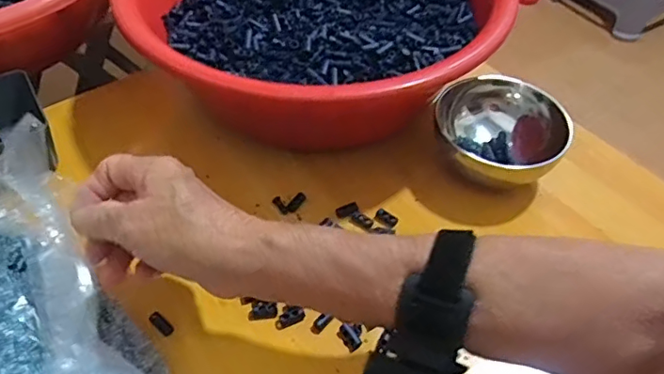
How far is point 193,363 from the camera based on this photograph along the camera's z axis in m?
0.366

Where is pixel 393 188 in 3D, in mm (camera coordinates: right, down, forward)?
(53, 1, 472)

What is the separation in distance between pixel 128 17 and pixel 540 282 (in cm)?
36.0

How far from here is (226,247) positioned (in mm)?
293

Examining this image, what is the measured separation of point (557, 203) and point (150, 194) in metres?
0.332

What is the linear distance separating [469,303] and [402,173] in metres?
0.217

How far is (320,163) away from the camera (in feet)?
1.564

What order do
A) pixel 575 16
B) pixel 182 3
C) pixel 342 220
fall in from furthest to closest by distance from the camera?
pixel 575 16
pixel 182 3
pixel 342 220

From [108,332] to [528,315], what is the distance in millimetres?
265

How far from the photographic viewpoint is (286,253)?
291mm

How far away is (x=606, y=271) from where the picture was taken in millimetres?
253

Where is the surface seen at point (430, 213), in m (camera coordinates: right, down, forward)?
(0.083, 0.023, 0.459)

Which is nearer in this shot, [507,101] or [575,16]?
[507,101]

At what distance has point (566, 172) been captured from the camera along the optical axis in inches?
19.28

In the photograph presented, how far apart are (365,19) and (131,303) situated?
32.2 centimetres

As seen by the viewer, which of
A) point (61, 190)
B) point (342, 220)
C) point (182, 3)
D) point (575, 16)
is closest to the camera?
point (61, 190)

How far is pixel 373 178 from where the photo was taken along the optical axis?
47.6 cm

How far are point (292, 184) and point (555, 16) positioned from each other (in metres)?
1.378

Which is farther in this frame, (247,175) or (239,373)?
(247,175)

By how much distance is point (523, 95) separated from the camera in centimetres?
46.4

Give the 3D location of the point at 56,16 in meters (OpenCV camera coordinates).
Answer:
(-0.250, -0.155, 0.493)

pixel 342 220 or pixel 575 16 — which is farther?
pixel 575 16

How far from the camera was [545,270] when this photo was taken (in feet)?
0.858
